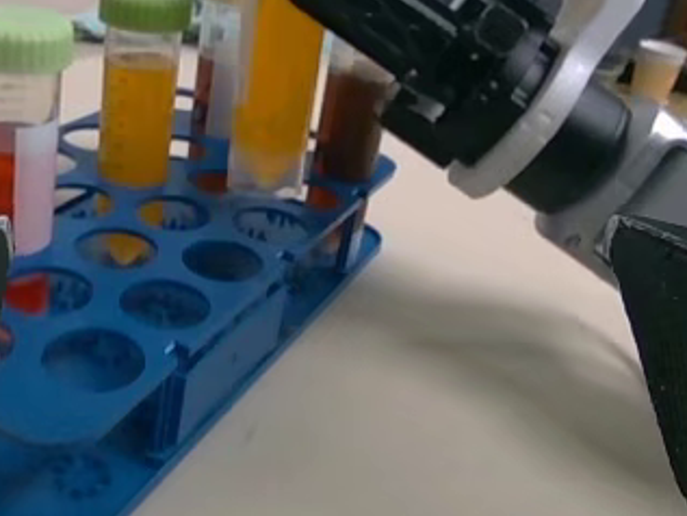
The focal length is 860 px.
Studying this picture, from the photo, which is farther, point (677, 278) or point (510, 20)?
point (510, 20)

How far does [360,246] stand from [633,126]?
14.6cm

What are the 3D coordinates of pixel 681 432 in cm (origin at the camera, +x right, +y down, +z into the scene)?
(3.4, 1.8, 9.4)

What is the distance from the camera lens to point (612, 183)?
0.973 ft

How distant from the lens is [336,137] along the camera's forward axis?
1.182ft

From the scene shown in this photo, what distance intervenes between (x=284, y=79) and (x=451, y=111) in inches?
2.37

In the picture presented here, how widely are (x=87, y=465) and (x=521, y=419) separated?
0.497 feet

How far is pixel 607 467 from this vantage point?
11.89 inches

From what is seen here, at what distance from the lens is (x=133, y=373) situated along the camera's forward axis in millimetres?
239

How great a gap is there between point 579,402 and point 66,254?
19.3 cm

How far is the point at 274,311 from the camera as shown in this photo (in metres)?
0.302

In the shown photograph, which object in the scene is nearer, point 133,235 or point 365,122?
point 133,235

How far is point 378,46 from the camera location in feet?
0.925

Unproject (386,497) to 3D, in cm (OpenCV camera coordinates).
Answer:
(1.2, 7.2, 26.8)

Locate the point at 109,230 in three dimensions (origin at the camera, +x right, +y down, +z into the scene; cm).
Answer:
(-8.3, -0.9, 29.5)

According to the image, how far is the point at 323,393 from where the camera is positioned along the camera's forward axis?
30.8cm

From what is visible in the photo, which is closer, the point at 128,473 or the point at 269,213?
the point at 128,473

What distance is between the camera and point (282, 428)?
28.7 centimetres

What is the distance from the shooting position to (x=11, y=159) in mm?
250

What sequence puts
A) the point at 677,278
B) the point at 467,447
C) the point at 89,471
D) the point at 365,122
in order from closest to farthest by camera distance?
the point at 677,278 < the point at 89,471 < the point at 467,447 < the point at 365,122

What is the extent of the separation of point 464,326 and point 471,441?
0.074 meters

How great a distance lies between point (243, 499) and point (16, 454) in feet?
0.220

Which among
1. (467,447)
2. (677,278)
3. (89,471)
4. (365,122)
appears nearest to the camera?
(677,278)
